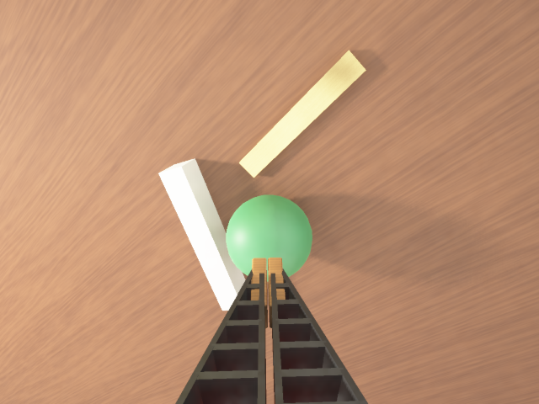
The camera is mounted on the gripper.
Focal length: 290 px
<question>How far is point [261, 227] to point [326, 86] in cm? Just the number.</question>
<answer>10.7</answer>
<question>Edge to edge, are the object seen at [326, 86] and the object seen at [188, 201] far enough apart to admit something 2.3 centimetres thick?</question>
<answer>yes</answer>
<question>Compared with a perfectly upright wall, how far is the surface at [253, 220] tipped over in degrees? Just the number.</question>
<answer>40</answer>
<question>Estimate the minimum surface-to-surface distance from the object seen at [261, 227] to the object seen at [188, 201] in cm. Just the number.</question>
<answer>2.0</answer>
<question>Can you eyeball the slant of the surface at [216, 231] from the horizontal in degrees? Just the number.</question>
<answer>90</answer>
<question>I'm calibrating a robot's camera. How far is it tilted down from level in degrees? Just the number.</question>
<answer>64</answer>
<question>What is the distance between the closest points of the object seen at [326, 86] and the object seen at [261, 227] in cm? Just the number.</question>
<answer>1.7</answer>
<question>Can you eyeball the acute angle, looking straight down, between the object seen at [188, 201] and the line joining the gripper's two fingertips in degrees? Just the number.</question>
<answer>73</answer>
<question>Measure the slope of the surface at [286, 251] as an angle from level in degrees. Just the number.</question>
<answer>36</answer>
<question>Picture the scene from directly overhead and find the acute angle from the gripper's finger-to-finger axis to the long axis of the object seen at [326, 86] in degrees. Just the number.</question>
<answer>45</answer>
